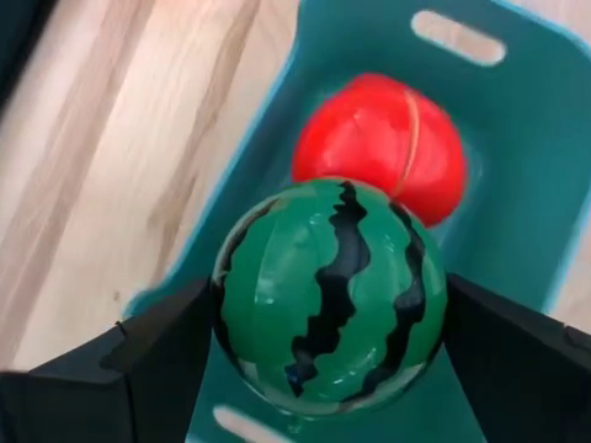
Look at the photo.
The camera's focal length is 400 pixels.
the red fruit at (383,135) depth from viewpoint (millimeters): 121
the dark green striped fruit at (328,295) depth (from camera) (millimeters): 77
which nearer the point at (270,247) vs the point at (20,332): point at (270,247)
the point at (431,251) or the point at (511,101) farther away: point at (511,101)
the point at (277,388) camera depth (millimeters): 81
